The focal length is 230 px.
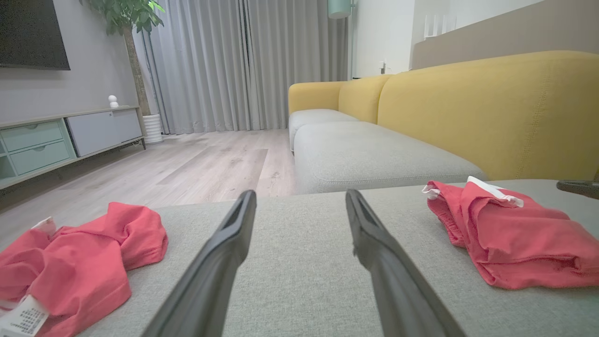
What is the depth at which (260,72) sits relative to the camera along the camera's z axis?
3.411 metres

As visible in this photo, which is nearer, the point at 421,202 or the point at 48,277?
the point at 48,277

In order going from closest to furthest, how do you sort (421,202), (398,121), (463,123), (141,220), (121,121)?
(141,220) < (421,202) < (463,123) < (398,121) < (121,121)

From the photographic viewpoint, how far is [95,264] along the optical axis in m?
0.254

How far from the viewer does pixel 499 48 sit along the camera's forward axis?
990mm

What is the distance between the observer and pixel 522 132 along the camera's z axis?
62.8 cm

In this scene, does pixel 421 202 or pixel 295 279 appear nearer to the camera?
pixel 295 279

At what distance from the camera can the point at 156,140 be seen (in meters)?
2.906

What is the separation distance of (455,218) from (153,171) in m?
2.109

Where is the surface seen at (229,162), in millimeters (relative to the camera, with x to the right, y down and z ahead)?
(-622, -150, 2031)

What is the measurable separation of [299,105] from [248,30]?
58.24 inches

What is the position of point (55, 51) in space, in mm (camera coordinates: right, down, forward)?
(-2063, -1084, 1798)

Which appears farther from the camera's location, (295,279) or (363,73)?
(363,73)

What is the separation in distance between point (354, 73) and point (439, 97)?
2.407 m

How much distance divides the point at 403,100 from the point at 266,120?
2.644 metres

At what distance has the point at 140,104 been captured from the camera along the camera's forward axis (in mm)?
2810

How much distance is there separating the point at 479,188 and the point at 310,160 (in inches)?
23.41

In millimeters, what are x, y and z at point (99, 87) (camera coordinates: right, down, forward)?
(-2155, -985, 2371)

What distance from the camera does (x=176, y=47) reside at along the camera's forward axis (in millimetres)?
3222

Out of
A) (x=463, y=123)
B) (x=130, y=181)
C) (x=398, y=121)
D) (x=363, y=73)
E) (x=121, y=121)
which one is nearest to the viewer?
(x=463, y=123)

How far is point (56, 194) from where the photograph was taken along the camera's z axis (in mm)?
1488

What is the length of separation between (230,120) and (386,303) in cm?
383.8

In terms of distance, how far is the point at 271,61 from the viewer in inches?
132.64
